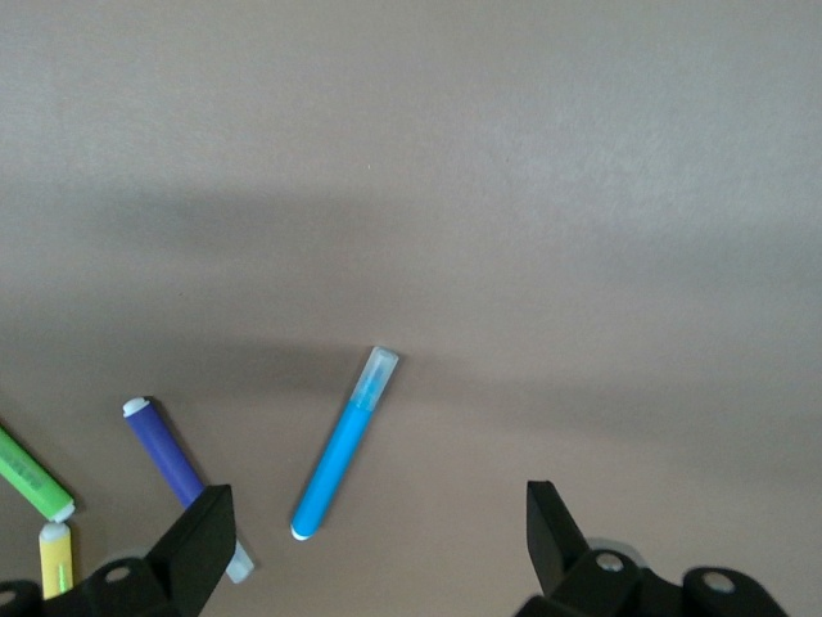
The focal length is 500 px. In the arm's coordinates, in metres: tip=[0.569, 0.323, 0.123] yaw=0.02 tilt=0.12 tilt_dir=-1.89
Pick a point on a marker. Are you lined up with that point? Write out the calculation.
Marker: pixel (380, 365)
Where the gripper would land: (401, 363)
Gap right in the picture: about -0.012 m
Gap up in the picture: about 0.000 m
Picture right, in the arm's axes = (cos(yaw), sin(yaw)) = (cos(0.02), sin(0.02)) = (1.000, 0.020)
Picture up, in the arm's axes = (-sin(yaw), cos(yaw)) = (-0.020, 1.000)
Move = gap right * picture right + gap up * picture up = -0.012 * (1.000, 0.020) + 0.000 * (-0.020, 1.000) = (-0.012, 0.000) m
Goal = tip + move = (0.569, 0.323) + (-0.012, 0.000) = (0.557, 0.323) m
Length of the move = sqrt((-0.012)^2 + 0.000^2) = 0.012 m
Lined up (within 0.02 m)? 0.012 < 0.02, so yes
